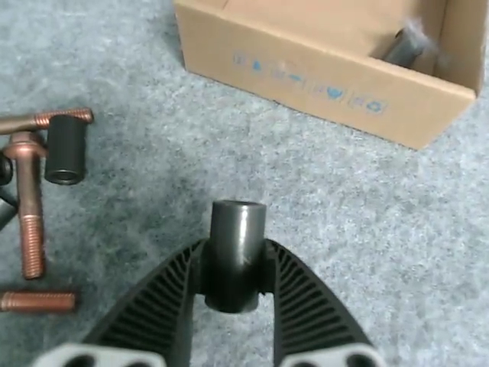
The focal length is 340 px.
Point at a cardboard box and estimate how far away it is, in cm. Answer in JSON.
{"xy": [301, 53], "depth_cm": 16.8}
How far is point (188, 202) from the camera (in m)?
0.180
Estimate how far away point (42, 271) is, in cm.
16.0
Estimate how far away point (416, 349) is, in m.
0.160
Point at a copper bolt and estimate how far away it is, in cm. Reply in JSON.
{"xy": [24, 148], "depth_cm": 17.4}
